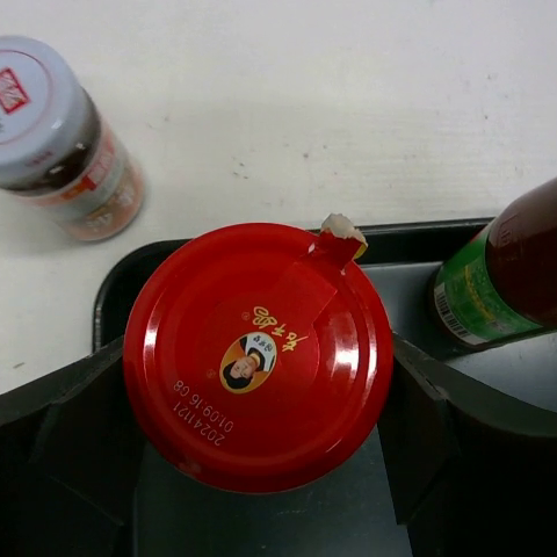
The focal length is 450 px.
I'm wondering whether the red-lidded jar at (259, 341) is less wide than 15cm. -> yes
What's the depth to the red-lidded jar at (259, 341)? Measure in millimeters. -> About 105mm.
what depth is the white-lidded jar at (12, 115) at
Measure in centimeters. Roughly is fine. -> Close to 18cm.
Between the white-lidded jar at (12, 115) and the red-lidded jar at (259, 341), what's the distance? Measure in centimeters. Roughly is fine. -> Approximately 15cm.
